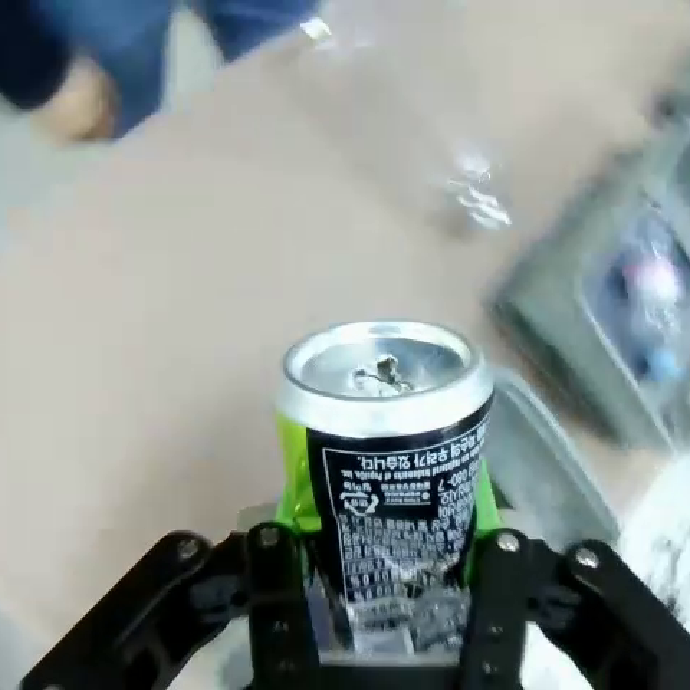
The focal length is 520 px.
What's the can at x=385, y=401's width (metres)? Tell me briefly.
Width-wise, the can at x=385, y=401 comes in at 0.042 metres.
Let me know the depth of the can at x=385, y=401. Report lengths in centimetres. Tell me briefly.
The can at x=385, y=401 has a depth from the camera of 10.0 centimetres.
